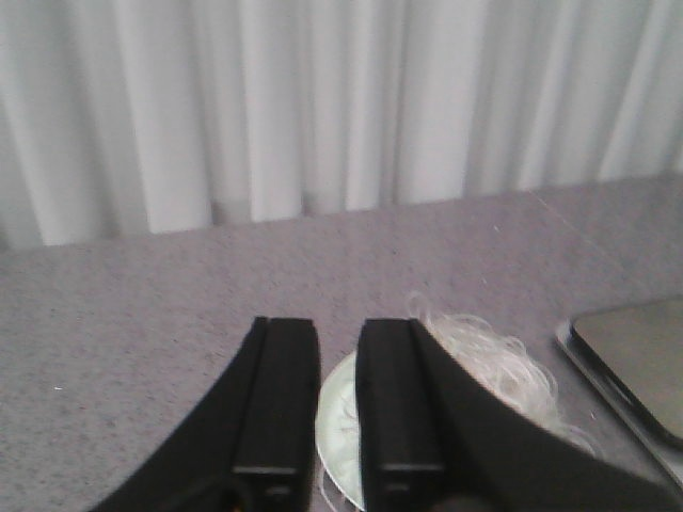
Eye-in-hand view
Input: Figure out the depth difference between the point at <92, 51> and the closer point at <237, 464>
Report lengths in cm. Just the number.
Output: 55.0
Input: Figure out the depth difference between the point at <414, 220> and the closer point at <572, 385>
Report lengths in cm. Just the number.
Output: 27.1
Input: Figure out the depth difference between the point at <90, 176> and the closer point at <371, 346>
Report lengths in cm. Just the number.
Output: 58.6
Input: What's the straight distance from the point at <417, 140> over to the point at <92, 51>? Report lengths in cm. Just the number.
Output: 42.2
